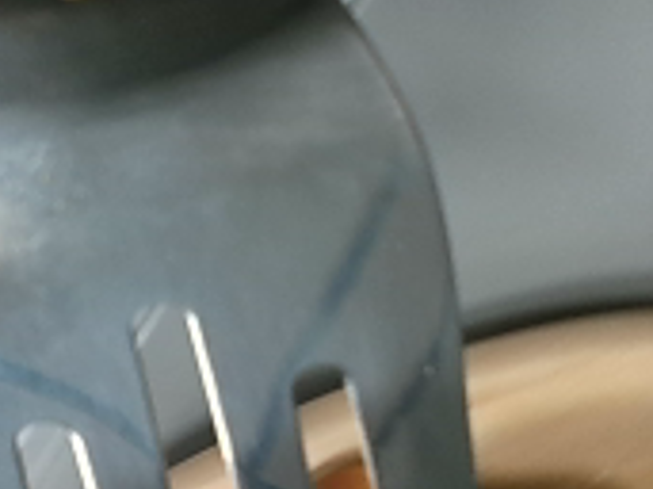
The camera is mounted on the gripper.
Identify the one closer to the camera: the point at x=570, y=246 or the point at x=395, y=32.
the point at x=395, y=32

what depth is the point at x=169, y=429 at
229 millimeters

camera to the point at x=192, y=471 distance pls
224 millimeters

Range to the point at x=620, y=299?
220 millimeters

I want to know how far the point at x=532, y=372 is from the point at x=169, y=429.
72 millimeters

